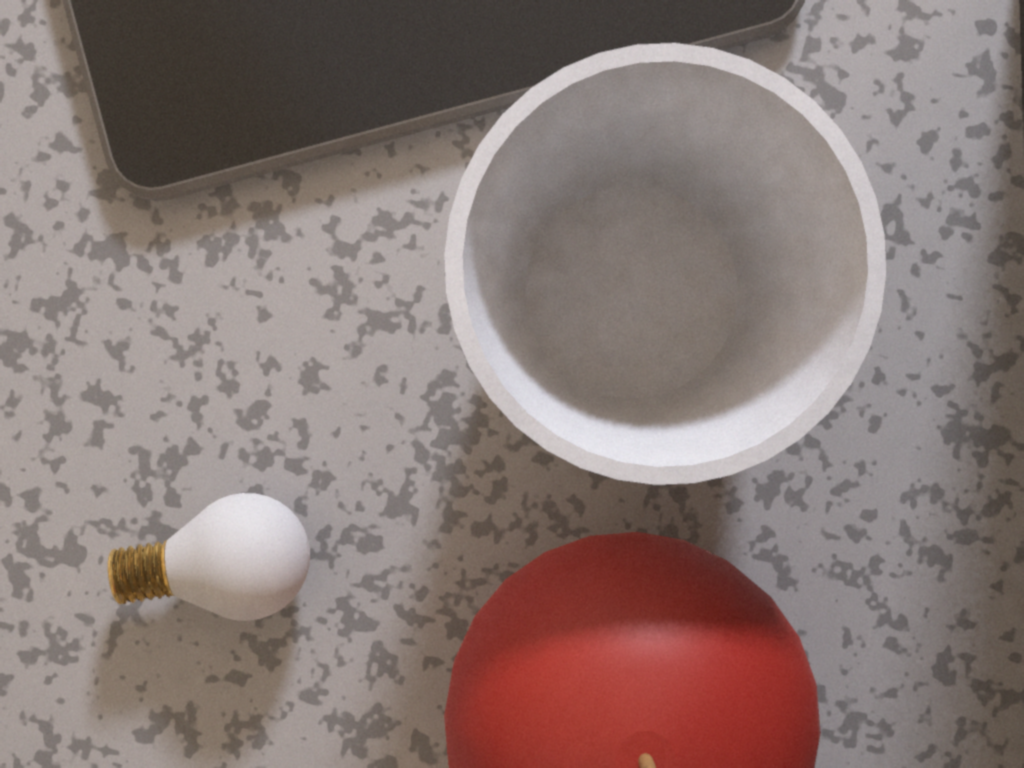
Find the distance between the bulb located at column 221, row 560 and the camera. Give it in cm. 30.2 centimetres
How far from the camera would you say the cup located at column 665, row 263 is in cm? 32.4 centimetres
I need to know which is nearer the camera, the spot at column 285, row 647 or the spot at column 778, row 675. the spot at column 778, row 675
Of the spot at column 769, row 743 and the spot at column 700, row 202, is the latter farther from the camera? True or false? true
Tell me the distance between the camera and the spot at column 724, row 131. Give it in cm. 27.8 centimetres
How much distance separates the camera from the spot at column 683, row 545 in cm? 28.9 centimetres
